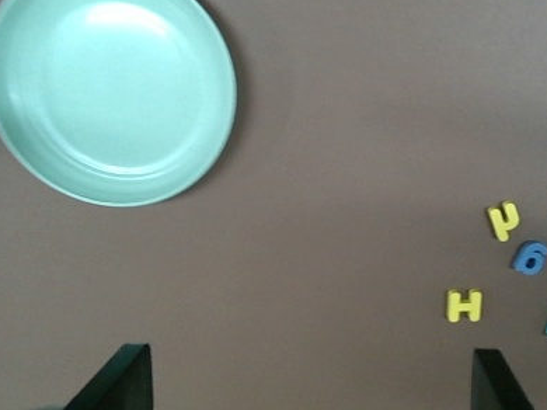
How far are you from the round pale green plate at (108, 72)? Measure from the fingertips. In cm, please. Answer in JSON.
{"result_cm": 37.3}

